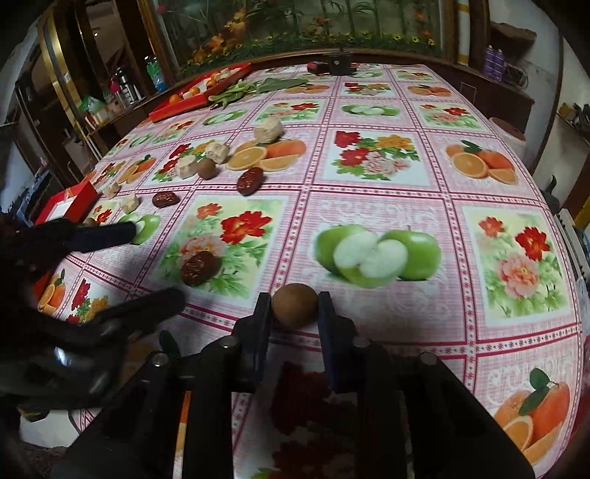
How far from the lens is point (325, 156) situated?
0.212 meters

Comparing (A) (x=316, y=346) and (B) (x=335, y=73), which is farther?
(B) (x=335, y=73)

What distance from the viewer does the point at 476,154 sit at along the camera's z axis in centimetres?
17.1

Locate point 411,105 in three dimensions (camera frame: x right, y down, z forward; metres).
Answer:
(0.182, -0.211, 0.263)

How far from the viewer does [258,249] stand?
0.518 ft

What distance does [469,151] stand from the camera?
0.577ft

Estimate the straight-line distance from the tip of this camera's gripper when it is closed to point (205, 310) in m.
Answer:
0.058

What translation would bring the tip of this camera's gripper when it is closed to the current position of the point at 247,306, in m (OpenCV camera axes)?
(-0.029, 0.002, 0.004)

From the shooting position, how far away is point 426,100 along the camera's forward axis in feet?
0.878

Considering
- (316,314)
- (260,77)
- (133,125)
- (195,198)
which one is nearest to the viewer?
(316,314)

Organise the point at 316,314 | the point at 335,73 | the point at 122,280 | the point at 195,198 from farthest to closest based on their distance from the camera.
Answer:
the point at 335,73, the point at 195,198, the point at 122,280, the point at 316,314

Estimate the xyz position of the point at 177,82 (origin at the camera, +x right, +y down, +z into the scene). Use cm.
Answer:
(-77.9, -109.6, 110.8)

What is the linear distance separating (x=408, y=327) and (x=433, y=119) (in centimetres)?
27.5

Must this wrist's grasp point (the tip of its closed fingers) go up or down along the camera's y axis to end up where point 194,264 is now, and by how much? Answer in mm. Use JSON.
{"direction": "up", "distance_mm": 22}

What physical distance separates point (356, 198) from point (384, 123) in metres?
0.146

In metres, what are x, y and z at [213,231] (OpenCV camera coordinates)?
(-0.064, -0.010, 0.177)

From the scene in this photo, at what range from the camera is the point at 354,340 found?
2.93 inches

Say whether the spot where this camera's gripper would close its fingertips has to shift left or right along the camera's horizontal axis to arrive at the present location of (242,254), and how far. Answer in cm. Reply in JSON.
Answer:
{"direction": "left", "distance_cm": 3.6}

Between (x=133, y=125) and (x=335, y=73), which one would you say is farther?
(x=133, y=125)

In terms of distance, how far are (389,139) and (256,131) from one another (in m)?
0.150

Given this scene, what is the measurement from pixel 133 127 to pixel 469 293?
6.253 ft

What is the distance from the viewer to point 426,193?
0.159 meters

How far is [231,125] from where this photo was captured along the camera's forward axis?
30.2 centimetres

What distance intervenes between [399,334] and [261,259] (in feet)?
0.325

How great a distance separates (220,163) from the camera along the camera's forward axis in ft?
0.774

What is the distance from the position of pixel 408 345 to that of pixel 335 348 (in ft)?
0.186

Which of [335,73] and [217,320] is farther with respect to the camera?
[335,73]
